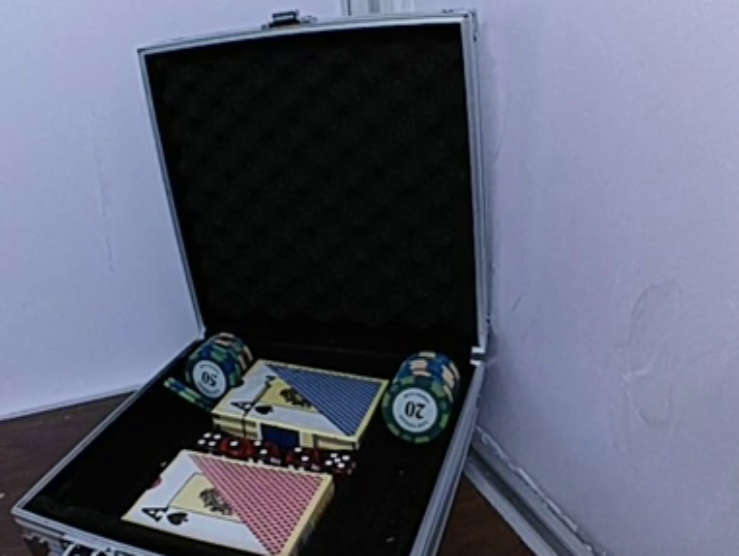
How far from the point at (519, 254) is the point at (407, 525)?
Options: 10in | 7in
7in
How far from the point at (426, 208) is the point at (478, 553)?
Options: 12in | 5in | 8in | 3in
8in
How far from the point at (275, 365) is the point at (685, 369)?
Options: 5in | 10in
10in
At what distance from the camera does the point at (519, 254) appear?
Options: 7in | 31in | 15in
15in
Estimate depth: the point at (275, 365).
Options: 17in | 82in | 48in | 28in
17in
